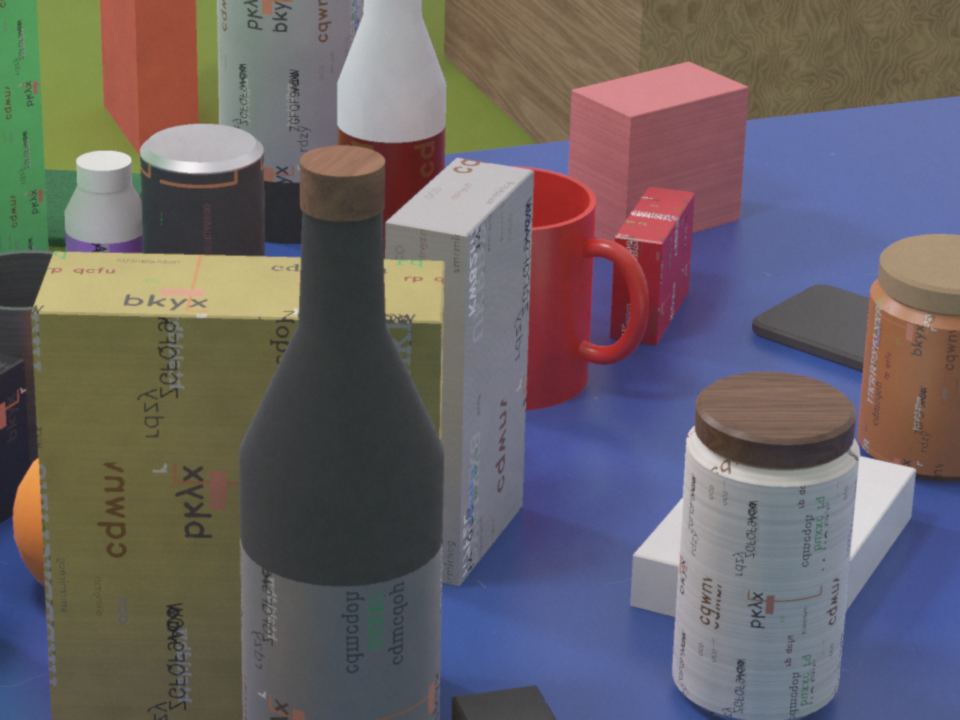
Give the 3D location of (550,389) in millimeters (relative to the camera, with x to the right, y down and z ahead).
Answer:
(38, 16, 1479)

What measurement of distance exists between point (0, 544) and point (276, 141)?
396 mm

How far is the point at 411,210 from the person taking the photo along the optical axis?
4.115ft

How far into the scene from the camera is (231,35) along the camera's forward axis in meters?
1.634

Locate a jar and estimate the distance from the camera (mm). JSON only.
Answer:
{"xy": [765, 546], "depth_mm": 1162}

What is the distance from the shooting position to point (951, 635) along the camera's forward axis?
1.279 meters

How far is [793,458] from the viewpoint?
3.765 ft

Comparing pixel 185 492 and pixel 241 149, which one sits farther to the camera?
pixel 241 149

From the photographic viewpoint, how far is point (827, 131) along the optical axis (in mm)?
1871

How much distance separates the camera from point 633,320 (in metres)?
1.462

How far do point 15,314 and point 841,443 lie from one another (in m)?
0.421

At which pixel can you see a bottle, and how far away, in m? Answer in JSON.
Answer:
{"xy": [341, 485], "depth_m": 0.993}

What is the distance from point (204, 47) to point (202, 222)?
2.525 metres

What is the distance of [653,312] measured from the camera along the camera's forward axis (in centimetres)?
154.7

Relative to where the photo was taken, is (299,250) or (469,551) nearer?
(469,551)

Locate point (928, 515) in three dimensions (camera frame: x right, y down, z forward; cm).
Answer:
(22.4, 7.8, 138.3)

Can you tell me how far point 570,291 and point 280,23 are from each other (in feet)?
0.903

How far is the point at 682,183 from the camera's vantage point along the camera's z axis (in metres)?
1.683

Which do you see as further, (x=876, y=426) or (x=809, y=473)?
(x=876, y=426)
